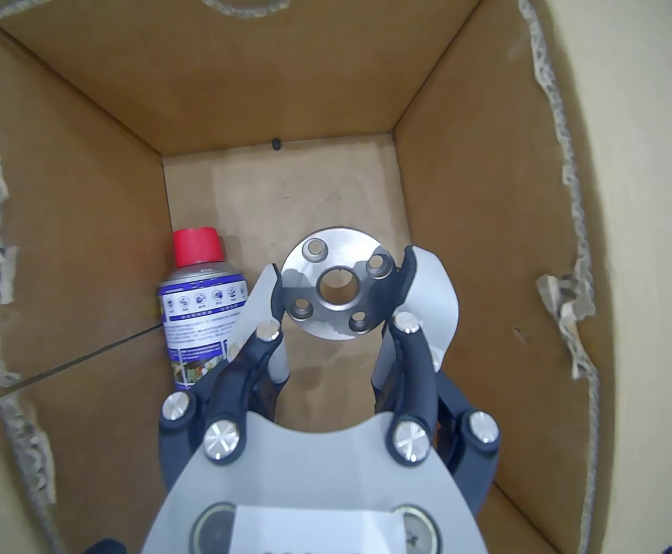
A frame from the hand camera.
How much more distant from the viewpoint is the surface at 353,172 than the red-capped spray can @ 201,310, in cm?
7.0 centimetres
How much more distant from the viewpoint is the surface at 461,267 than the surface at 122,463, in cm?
5.3 centimetres
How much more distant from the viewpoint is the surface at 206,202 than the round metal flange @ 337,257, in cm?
10.9 centimetres
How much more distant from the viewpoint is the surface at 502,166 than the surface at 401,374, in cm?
4.9 centimetres
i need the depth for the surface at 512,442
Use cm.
14.9 centimetres
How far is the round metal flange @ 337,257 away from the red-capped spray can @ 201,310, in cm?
10.7 centimetres
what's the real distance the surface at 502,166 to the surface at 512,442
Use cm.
16.7 centimetres
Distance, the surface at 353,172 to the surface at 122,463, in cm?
26.2 centimetres
